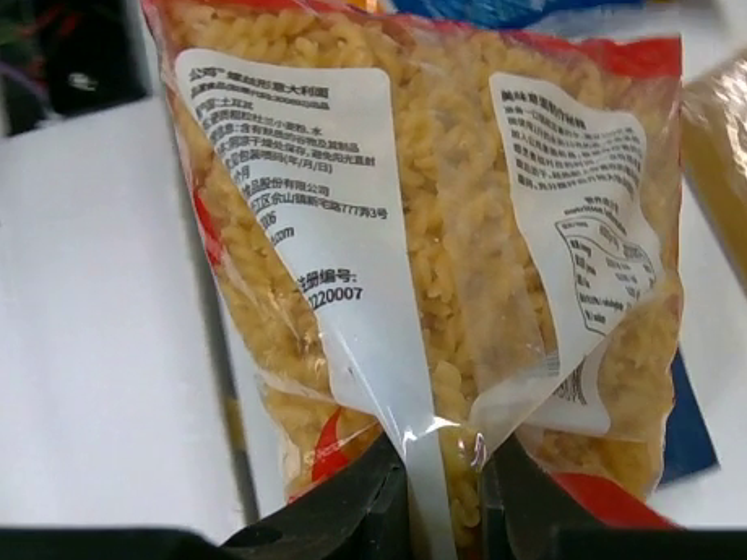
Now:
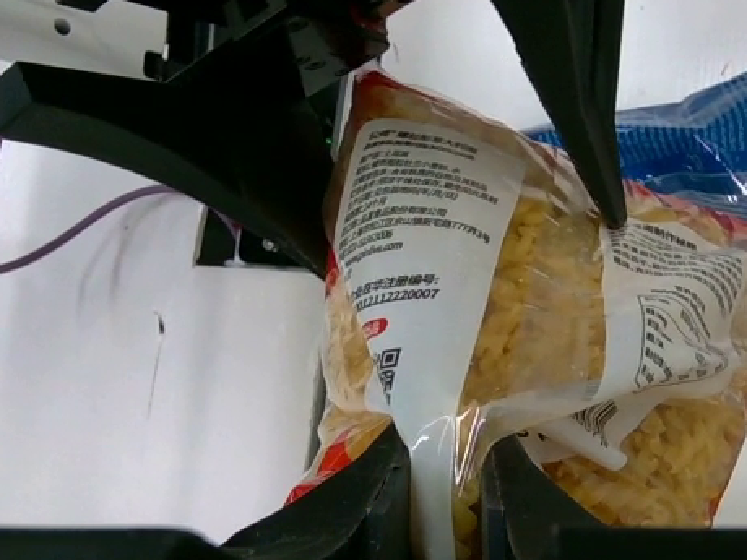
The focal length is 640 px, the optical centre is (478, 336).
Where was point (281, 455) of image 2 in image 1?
[171, 306]
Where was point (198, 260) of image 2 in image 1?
[8, 132]
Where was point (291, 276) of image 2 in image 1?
[120, 114]
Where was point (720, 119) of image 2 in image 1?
out of view
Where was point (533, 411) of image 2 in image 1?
moved
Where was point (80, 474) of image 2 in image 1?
out of view
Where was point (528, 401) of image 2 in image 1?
moved
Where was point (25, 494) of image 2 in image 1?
out of view
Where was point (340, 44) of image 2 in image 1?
out of view
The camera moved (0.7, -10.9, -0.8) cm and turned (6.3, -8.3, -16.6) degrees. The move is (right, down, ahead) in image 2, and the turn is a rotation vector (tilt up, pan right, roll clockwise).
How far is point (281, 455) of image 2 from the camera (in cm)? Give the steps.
Same point in image 1: (171, 306)
Lens distortion: small
Corrected for the turn = (171, 306) rotated by (-6.3, 8.3, 16.6) degrees = (289, 307)
Disparity in y = 307 - 455 = -148 px
Pixels from centre = 307 - 336 = -29 px
Depth = (focal length * move down - pixels from centre * move ahead) / disparity = (640 * (-10.9) - (-29) * (-0.8)) / (-148) = (-6976 - 23.2) / (-148) = -6999.2 / (-148) = 47.3 cm
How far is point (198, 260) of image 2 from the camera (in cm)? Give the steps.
Same point in image 1: (8, 132)
Lens distortion: too large to triangulate
Depth by eye ≈ 51.1 cm
